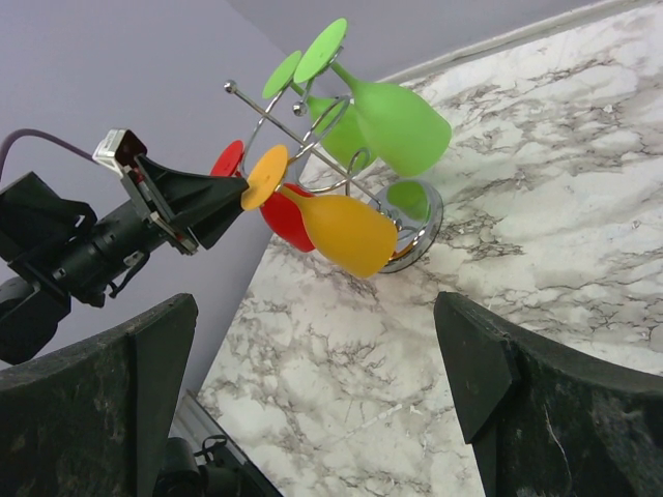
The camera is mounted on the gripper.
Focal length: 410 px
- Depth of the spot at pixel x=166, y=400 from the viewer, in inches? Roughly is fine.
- Depth: 5 in.
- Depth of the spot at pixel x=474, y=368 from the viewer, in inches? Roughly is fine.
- Depth: 4 in.
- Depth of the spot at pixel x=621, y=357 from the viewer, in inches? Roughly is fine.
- Depth: 13 in.
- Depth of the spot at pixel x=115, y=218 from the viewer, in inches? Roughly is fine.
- Depth: 16 in.
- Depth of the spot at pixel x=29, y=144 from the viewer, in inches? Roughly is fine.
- Depth: 25 in.
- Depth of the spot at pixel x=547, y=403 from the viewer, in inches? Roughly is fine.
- Depth: 3 in.
